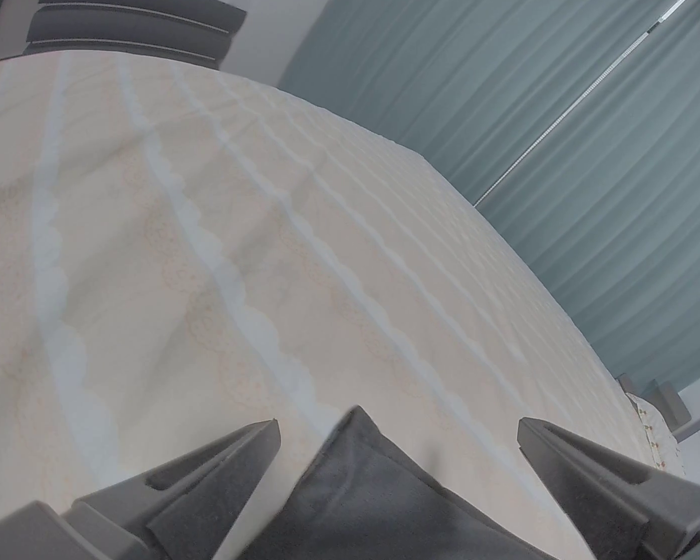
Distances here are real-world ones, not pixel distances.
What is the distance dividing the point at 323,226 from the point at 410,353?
11.9 cm

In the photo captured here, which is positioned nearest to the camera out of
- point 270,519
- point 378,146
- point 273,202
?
point 270,519

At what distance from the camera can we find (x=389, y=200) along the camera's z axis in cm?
34.1

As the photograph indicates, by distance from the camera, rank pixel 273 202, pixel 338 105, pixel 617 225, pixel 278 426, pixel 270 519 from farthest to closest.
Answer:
1. pixel 338 105
2. pixel 617 225
3. pixel 273 202
4. pixel 278 426
5. pixel 270 519

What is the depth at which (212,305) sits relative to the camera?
0.113 meters

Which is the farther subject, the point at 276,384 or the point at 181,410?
the point at 276,384

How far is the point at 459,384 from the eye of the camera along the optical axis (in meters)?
0.165

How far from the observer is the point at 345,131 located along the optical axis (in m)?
0.522

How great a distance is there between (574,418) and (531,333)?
0.481 ft

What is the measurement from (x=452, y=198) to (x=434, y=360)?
683 mm

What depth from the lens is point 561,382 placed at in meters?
0.284

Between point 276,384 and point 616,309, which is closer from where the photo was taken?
point 276,384

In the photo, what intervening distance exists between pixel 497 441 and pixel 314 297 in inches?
6.30

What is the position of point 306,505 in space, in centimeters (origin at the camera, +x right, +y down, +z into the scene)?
(-1.9, 8.1, 7.6)

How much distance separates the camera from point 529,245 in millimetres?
1083

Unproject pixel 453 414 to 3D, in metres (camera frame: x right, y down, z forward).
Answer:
(0.063, 0.085, 0.142)

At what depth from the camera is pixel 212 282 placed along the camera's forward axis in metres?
0.121

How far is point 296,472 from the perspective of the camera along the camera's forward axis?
0.274ft

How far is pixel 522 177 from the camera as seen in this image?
1024mm

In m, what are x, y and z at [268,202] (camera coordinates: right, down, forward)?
(-0.061, -0.057, 0.188)

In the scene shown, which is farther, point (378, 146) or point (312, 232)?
point (378, 146)

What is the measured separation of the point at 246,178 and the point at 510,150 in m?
1.296

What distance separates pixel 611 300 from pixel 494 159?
937 mm
